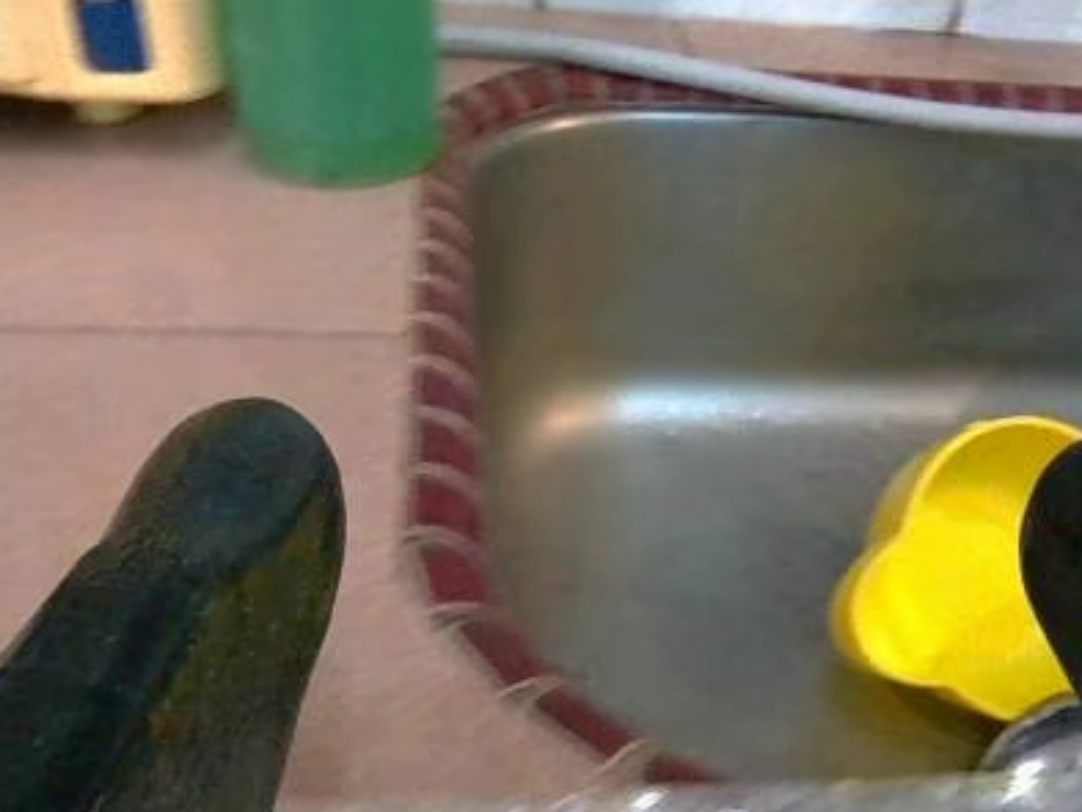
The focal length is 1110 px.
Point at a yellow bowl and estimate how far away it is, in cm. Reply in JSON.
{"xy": [953, 595], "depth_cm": 38.7}
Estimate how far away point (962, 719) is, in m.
0.382
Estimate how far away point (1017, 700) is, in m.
0.366
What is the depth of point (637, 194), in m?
0.430
